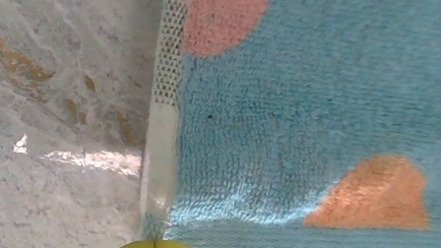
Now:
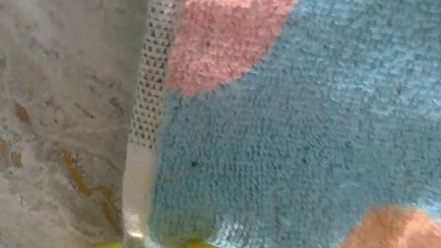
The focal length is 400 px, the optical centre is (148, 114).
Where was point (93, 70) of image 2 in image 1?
[142, 51]
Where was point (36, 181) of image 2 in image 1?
[95, 135]
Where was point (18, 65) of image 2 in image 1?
[89, 47]
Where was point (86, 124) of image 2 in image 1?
[135, 92]
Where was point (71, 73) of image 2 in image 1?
[126, 53]
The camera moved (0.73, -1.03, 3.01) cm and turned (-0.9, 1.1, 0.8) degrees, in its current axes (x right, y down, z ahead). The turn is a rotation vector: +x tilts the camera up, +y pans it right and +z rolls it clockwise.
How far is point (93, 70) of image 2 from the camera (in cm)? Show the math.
Match in image 1: (142, 51)
Lens distortion: small
Corrected for the turn = (142, 51) rotated by (0.9, -1.1, -0.8) degrees = (133, 45)
Shift in x = 133 - 93 = 40 px
Pixels from centre = 133 - 148 = -15 px
Depth = (focal length * move right - pixels from centre * move ahead) / shift = (400 * 0.73 - (-15) * 3.01) / 40 = (292 - (-45.15)) / 40 = 337.15 / 40 = 8.4 cm
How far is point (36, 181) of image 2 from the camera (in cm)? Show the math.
Match in image 1: (95, 135)
Lens distortion: small
Corrected for the turn = (95, 135) rotated by (0.9, -1.1, -0.8) degrees = (87, 130)
Shift in x = 87 - 36 = 51 px
Pixels from centre = 87 - 148 = -61 px
Depth = (focal length * move right - pixels from centre * move ahead) / shift = (400 * 0.73 - (-61) * 3.01) / 51 = (292 - (-183.61)) / 51 = 475.61 / 51 = 9.3 cm
